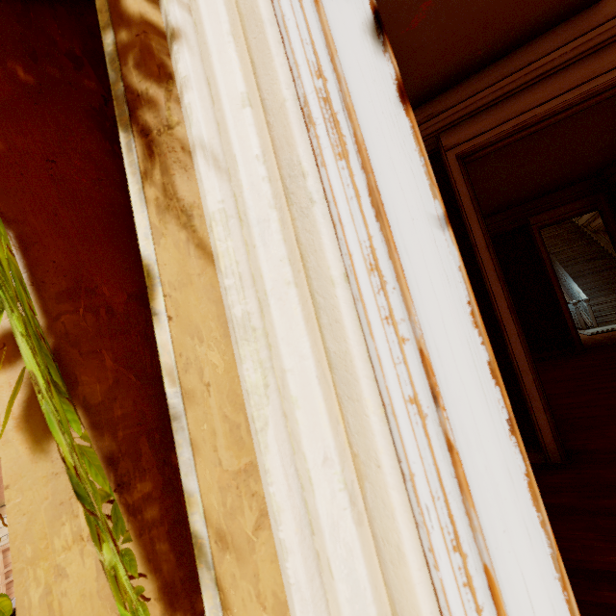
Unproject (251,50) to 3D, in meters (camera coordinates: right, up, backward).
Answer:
(-0.12, 0.57, -0.68)

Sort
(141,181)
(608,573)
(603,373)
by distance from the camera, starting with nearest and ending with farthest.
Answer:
(141,181) < (608,573) < (603,373)

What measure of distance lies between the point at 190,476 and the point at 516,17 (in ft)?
13.1

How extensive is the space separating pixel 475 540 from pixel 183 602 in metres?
0.76

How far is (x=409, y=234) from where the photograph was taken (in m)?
0.56

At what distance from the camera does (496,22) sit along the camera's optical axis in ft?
8.61

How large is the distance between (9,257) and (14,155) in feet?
1.06

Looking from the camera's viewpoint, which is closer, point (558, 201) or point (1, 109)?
point (1, 109)

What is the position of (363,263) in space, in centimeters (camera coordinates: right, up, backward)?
(9, 7, -51)

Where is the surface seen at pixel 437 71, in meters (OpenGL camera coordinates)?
(1.26, 2.29, -2.99)

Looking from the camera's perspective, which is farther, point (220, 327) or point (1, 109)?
point (1, 109)

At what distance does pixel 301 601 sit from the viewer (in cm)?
51

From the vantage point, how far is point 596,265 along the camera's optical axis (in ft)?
38.8

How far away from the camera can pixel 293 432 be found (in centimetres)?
51

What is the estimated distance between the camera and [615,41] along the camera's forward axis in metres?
2.65

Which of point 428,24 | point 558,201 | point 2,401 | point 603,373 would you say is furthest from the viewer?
point 558,201

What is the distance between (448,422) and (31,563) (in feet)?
3.02

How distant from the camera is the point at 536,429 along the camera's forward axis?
9.55ft

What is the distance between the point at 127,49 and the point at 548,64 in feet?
12.4

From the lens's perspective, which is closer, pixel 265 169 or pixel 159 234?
pixel 265 169

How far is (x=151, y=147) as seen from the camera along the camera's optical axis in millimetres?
644

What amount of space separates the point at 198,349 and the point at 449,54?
362 cm

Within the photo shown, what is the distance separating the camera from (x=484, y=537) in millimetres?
455
